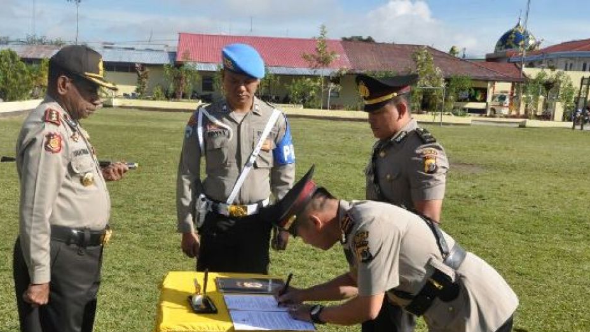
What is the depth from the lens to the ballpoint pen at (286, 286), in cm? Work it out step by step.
Edges: (291, 272), (279, 296)
Actual size across the view: about 12.7 cm
Size in pixels = sqrt((291 - 279)^2 + (296 - 272)^2) = 27 px
Focal length: about 680 px
Distance from the camera = focal length * actual size / size in pixels = 680 * 12.7 / 27 = 319.9 cm
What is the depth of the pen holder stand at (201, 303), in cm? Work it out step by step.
Edges: (188, 303), (214, 303)
Actual size across the view: about 11.5 cm
Size in pixels = 214 - 188 = 26 px
Distance from the camera = focal length * actual size / size in pixels = 680 * 11.5 / 26 = 300.8 cm
